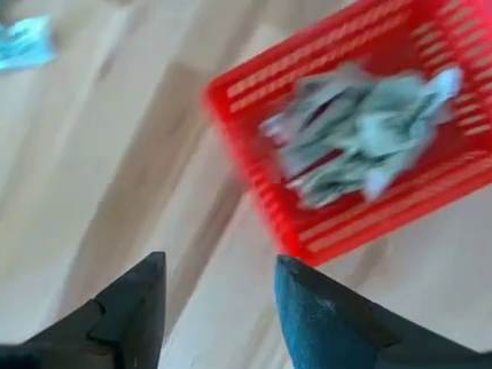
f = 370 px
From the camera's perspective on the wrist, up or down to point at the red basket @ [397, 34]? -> up
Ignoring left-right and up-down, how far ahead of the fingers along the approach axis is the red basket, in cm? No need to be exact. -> 15 cm
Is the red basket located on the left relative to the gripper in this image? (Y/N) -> N
